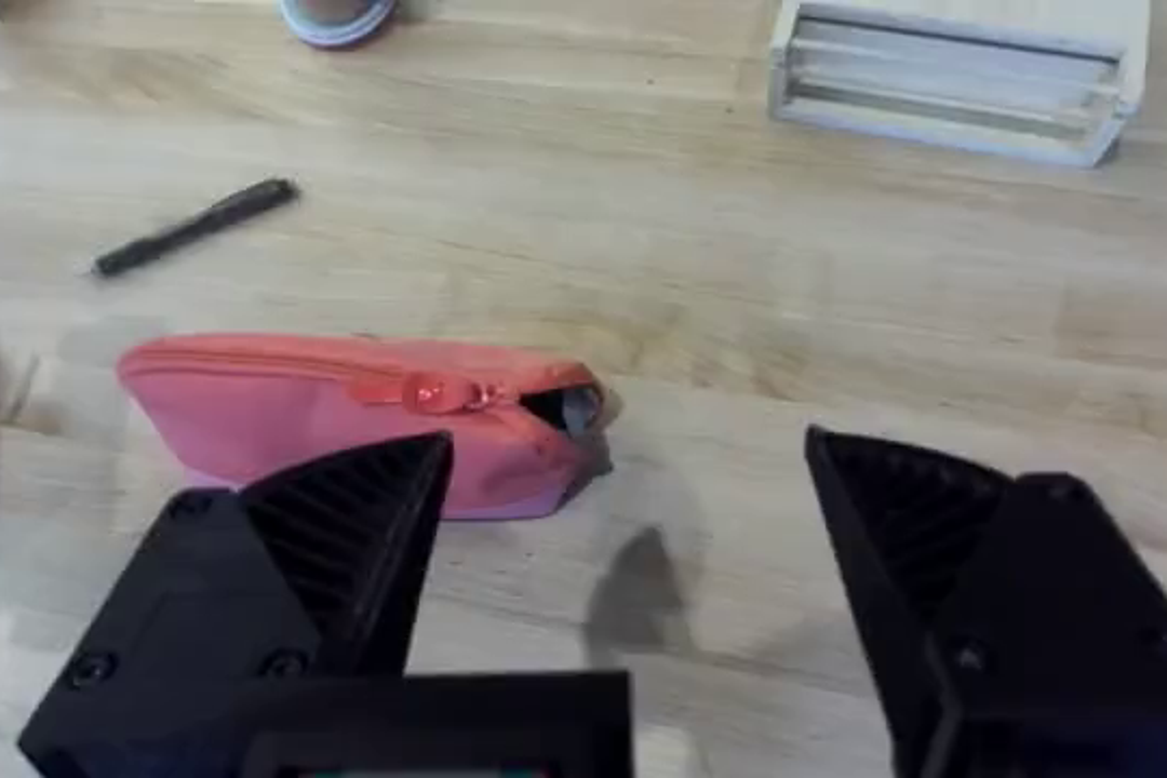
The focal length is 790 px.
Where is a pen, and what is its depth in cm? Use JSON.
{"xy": [271, 193], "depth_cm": 49.0}
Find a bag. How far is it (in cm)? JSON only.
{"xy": [260, 400], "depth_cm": 36.2}
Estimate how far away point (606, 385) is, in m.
0.43
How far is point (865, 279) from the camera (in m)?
0.43
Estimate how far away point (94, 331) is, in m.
0.48
